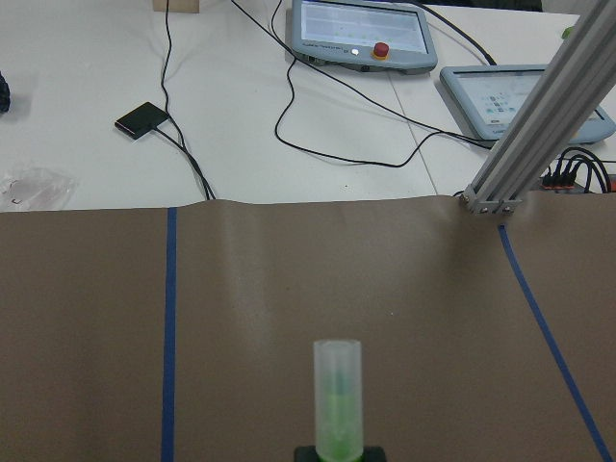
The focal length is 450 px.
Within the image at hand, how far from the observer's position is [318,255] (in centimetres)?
50.7

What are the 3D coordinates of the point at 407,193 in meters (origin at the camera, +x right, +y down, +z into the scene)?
(0.162, -0.063, 0.727)

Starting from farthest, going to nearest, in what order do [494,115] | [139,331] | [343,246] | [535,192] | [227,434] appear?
[494,115], [535,192], [343,246], [139,331], [227,434]

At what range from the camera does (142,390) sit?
15.72 inches

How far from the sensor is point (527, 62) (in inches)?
39.72

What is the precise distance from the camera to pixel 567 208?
60.6 cm

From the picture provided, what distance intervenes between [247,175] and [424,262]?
1.042 feet

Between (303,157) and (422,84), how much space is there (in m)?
0.335

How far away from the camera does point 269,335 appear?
1.459 feet

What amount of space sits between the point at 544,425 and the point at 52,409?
45.1 cm

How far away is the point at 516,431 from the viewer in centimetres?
42.5

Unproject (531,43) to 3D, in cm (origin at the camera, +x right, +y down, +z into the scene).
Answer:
(53.2, -45.0, 106.0)

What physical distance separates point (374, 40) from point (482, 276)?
599 millimetres

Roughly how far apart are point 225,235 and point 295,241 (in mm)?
80

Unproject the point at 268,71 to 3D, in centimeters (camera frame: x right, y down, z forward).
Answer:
(-7.7, -31.0, 86.0)

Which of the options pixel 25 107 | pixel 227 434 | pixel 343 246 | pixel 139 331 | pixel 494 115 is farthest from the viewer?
pixel 494 115

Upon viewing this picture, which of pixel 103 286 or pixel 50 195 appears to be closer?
pixel 103 286

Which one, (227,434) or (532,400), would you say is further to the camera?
(532,400)

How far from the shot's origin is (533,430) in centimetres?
42.7

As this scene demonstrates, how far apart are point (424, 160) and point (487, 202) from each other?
0.790 feet

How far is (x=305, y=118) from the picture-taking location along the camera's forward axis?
0.798 metres

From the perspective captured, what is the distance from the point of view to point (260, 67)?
86.2 cm
